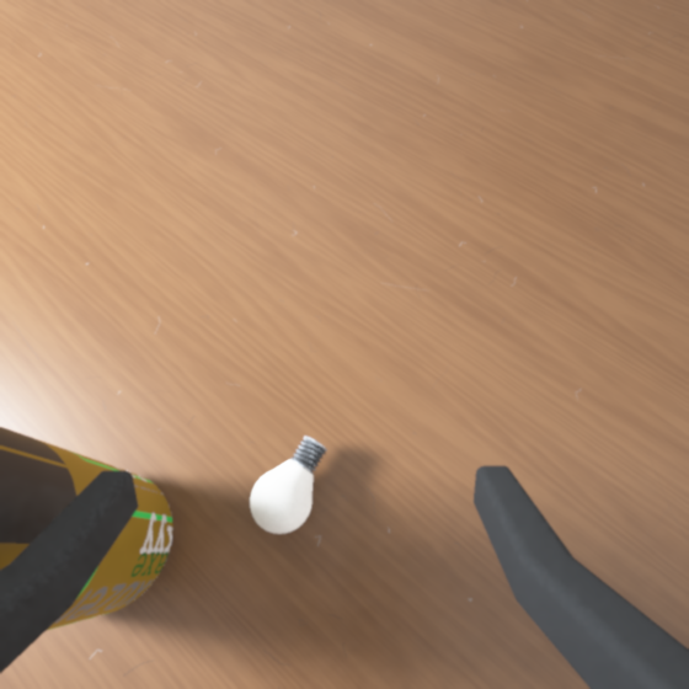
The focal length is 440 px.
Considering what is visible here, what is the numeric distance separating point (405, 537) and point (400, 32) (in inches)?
13.40

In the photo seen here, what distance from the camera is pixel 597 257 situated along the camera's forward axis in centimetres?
24.1

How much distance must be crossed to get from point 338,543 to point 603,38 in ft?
1.261

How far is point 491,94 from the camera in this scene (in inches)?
11.68

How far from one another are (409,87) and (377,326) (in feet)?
0.601

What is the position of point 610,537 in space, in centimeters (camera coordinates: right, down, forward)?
(11.0, 8.0, 18.3)

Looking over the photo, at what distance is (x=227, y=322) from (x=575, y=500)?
18.0cm

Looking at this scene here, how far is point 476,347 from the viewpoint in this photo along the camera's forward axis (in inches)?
8.62

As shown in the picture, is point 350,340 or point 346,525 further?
point 350,340

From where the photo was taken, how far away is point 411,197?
0.259 m

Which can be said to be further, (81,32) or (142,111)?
(81,32)

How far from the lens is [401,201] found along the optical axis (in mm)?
258

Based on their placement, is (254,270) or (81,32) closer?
(254,270)

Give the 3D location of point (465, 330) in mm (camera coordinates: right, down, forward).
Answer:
(61, -7, 223)

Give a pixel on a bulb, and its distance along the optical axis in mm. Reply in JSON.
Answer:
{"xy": [287, 490], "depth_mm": 168}

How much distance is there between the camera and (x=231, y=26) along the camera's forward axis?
329 millimetres

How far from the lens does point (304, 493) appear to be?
6.77 inches

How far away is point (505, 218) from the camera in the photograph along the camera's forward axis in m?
0.253
